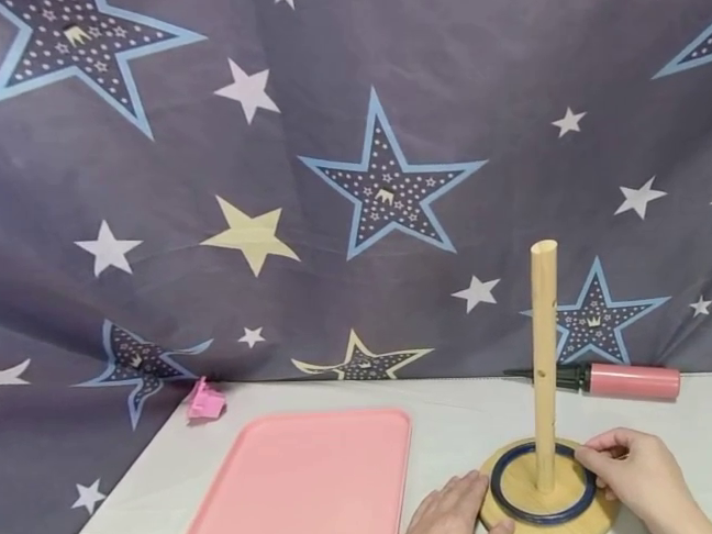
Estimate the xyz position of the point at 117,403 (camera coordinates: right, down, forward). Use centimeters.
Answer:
(-27.5, 18.4, 71.6)

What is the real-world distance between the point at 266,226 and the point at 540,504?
0.46 meters

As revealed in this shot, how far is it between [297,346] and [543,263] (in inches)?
17.80

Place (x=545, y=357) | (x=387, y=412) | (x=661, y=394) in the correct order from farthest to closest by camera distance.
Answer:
(x=387, y=412) → (x=661, y=394) → (x=545, y=357)

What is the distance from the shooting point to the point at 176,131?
2.108 feet

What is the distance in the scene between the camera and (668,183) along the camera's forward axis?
0.56m

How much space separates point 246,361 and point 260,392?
56mm

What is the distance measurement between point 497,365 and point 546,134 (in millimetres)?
377

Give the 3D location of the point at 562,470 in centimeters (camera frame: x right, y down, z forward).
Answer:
(22.3, 25.0, 53.7)

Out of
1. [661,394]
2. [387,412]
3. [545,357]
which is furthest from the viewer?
[387,412]

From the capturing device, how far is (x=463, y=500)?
1.653 ft

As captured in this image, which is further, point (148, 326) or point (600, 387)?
point (148, 326)

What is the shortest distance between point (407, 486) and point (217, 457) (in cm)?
25.3

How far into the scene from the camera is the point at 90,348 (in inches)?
26.36

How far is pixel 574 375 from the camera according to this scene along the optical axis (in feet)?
2.18

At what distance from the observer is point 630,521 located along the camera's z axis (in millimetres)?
465

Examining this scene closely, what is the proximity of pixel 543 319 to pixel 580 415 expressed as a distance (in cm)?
29.8

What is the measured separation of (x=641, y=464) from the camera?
44.3 centimetres

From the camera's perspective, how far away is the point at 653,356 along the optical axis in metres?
0.66

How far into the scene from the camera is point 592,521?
18.68 inches

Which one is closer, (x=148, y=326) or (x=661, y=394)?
(x=661, y=394)

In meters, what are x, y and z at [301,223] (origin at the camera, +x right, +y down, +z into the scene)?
(-0.057, -0.053, 0.647)
